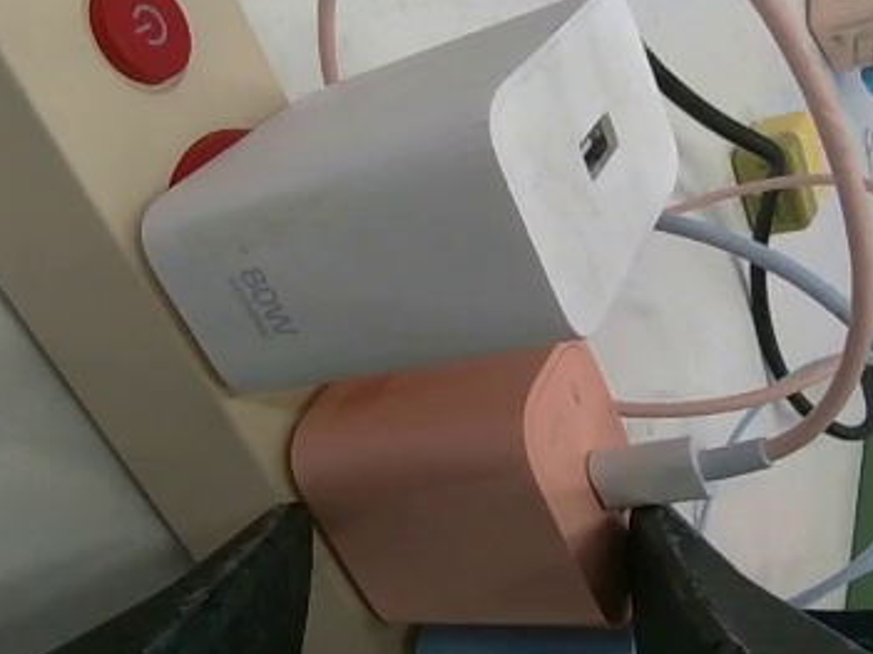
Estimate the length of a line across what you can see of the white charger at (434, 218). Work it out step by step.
Real size ~ 7.1 cm
Opposite edges: (180, 310), (669, 134)
Size in pixels = sqrt((669 - 180)**2 + (310 - 134)**2) = 520 px
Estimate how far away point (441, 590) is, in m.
0.145
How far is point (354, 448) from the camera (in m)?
0.138
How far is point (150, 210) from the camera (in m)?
0.128
